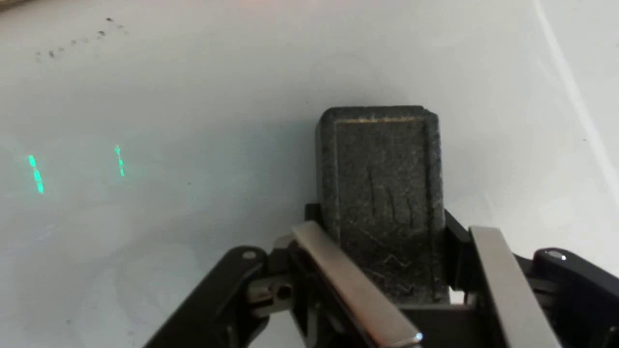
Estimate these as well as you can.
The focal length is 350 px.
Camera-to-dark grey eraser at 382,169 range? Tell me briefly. It's 142 millimeters away.
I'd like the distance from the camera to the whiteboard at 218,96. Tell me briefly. It's 177 millimeters away.
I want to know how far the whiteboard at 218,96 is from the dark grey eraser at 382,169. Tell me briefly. 90 millimeters or so.
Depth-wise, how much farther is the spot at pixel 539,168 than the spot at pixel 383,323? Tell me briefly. Estimated 106 millimeters.
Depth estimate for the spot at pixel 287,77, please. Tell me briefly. 178 millimeters.
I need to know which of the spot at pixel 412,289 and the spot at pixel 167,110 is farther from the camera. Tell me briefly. The spot at pixel 167,110 is farther.
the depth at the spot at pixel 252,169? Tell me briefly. Close to 175 millimeters.
